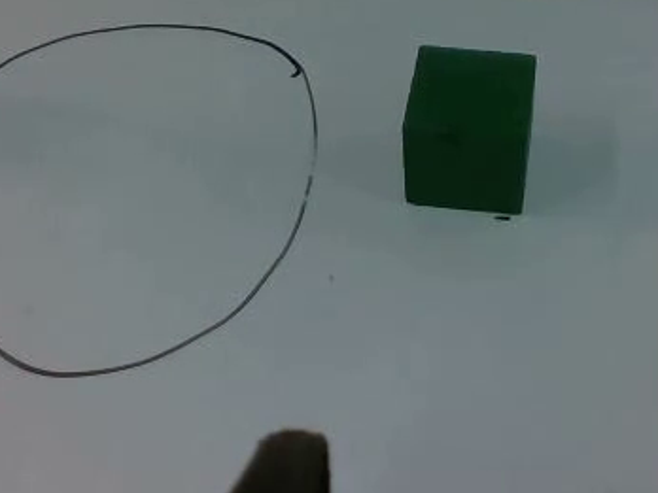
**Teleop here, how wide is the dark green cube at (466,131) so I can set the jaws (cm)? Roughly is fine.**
About 5 cm.

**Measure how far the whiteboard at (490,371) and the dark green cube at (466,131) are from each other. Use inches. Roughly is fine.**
Roughly 4 in in a straight line.

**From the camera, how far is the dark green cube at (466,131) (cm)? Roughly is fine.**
45 cm, roughly.

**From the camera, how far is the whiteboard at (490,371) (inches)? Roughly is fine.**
About 17 in.

